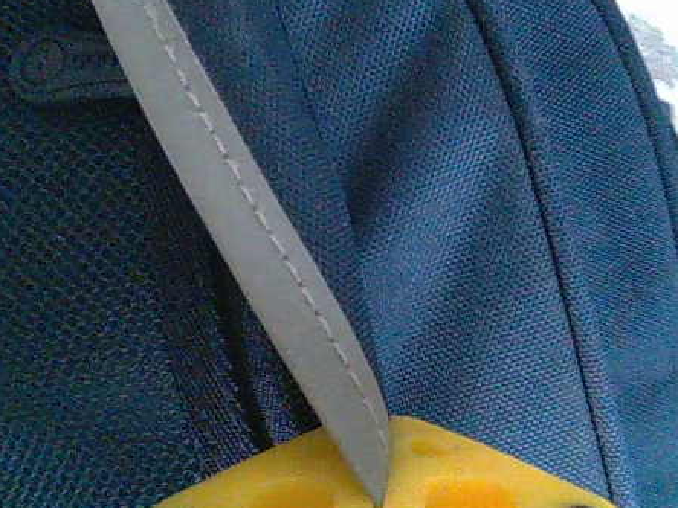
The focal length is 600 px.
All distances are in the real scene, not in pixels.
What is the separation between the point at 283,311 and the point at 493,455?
0.03m

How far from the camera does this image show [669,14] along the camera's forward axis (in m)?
0.64

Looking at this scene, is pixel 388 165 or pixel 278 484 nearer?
pixel 278 484

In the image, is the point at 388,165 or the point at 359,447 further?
the point at 388,165

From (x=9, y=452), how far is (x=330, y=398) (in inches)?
1.96

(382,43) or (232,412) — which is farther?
(382,43)

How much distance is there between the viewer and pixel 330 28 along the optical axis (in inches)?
4.30

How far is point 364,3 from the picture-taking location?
112 mm

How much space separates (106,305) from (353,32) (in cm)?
6.6

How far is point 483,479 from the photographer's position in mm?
71

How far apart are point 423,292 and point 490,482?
4.7 centimetres

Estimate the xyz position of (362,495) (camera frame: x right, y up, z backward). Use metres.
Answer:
(0.003, -0.027, -0.069)

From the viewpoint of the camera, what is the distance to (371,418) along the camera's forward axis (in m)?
0.07

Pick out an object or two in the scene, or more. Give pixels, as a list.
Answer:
- student bag (516,165)

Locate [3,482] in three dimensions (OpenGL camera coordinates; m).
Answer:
(-0.048, -0.033, -0.088)

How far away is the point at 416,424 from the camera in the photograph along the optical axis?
8.6cm

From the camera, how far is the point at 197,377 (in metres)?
0.09

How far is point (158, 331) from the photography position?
0.09 meters
